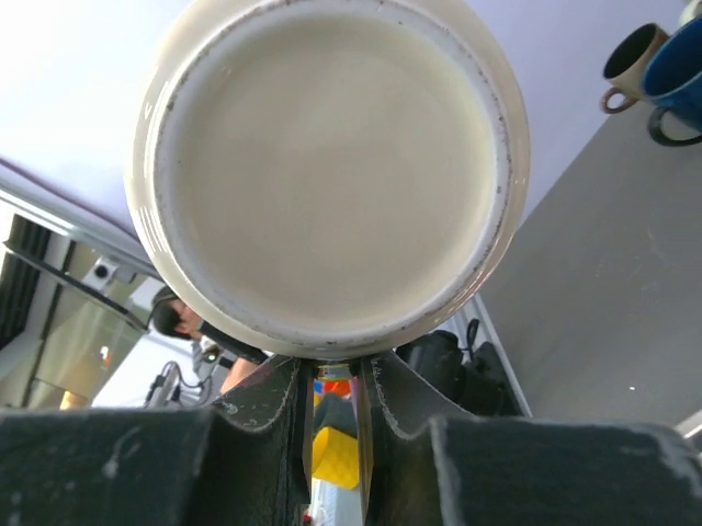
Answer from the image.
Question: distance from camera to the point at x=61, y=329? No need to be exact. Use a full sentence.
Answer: The range from the camera to the point at x=61, y=329 is 3.6 m.

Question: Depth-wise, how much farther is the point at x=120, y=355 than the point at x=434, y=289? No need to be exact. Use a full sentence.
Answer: From the camera, the point at x=120, y=355 is more distant than the point at x=434, y=289 by 3.6 m.

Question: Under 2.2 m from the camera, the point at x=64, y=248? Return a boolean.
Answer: false

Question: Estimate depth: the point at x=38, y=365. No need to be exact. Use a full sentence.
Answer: The estimated depth of the point at x=38, y=365 from the camera is 3.6 m.

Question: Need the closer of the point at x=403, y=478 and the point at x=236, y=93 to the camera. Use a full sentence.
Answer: Of the point at x=403, y=478 and the point at x=236, y=93, the camera is closer to the point at x=403, y=478.

